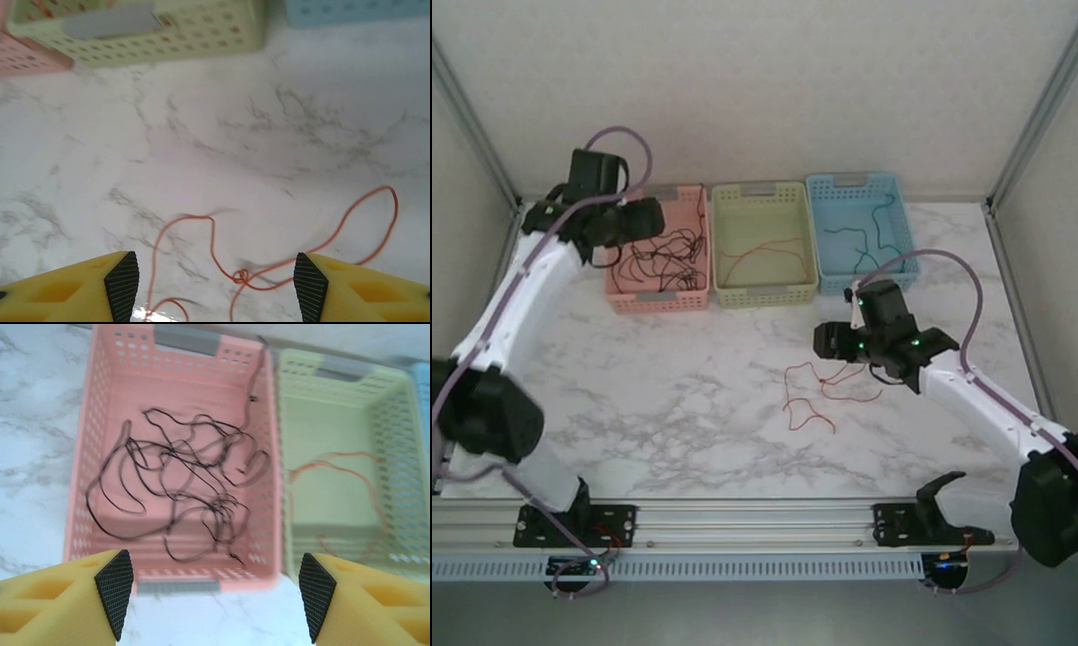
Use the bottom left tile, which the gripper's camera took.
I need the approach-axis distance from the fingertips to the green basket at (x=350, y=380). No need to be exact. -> 0.35 m.
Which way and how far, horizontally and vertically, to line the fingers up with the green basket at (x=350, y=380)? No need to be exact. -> 0.19 m to the right; 0.02 m up.
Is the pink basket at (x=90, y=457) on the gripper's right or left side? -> Left.
